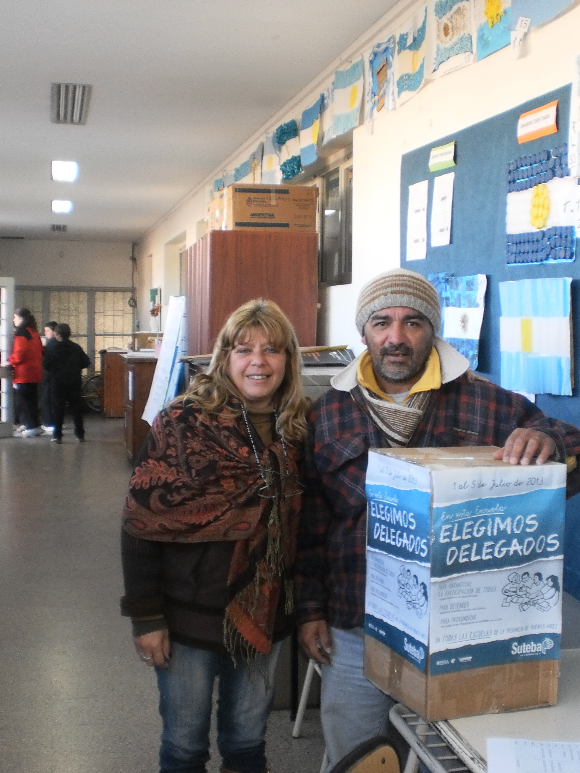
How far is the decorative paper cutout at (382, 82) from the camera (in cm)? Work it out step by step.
Opposite edges: (391, 35), (366, 119)
Physical size ≈ 38.5 cm
Apparent size = √((391 − 366)² + (119 − 35)²) = 88 px
Focal length ≈ 1070 px
Depth = focal length × physical size / apparent size = 1070 × 38.5 / 88 = 468.1 cm
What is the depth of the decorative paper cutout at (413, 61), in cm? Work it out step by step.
Opposite edges: (427, 7), (398, 104)
Physical size ≈ 40.3 cm
Apparent size = √((427 − 398)² + (104 − 7)²) = 101 px
Depth = focal length × physical size / apparent size = 1070 × 40.3 / 101 = 426.9 cm
